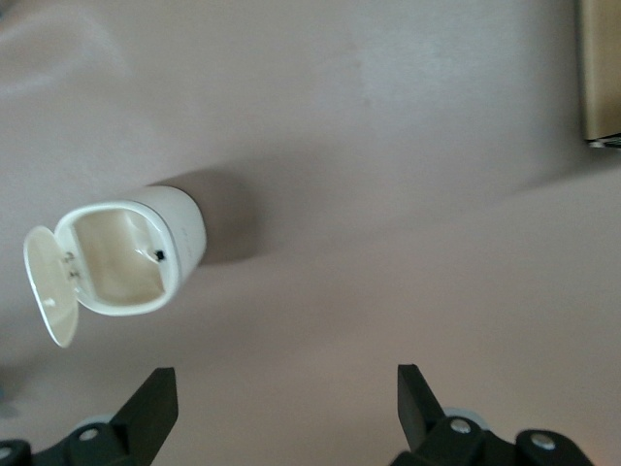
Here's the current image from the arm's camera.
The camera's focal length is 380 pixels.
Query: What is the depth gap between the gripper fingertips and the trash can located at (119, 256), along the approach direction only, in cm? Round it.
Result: 33 cm
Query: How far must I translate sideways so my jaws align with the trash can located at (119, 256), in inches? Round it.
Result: 10 in left
